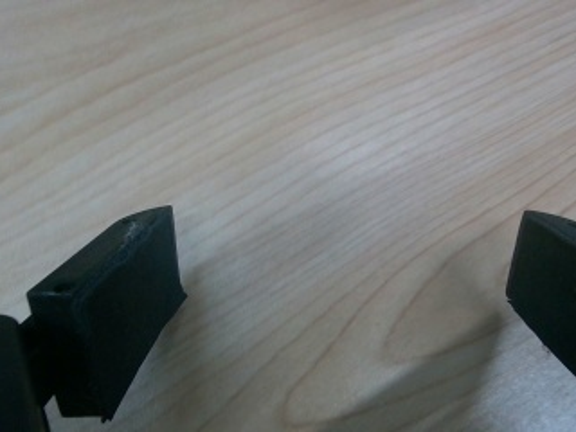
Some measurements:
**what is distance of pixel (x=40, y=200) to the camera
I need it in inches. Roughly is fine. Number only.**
5

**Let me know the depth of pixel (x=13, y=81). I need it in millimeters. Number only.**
138

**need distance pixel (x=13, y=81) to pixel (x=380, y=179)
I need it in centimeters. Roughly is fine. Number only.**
13

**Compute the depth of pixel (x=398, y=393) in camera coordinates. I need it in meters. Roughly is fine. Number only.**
0.09

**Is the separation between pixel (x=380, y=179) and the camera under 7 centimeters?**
No

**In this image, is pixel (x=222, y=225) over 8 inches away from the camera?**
No

